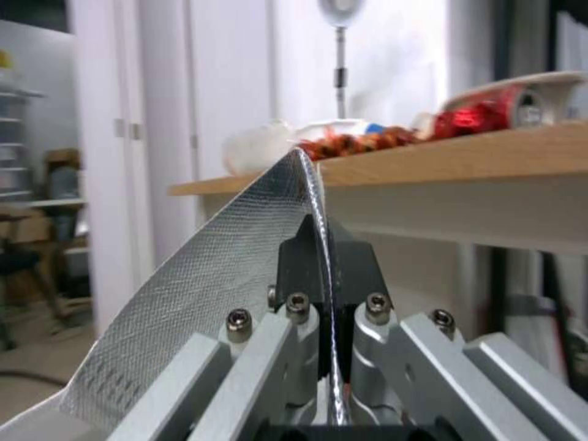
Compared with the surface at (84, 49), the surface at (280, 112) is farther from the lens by 322 mm.
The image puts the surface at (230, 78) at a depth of 1300 mm.
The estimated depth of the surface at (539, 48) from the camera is 984 mm.
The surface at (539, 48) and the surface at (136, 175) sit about 1410 mm from each other.
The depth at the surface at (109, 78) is 1020 mm.
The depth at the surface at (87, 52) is 1116 mm.
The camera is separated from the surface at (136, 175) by 1048 mm.
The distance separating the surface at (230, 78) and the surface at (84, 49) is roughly 547 mm.
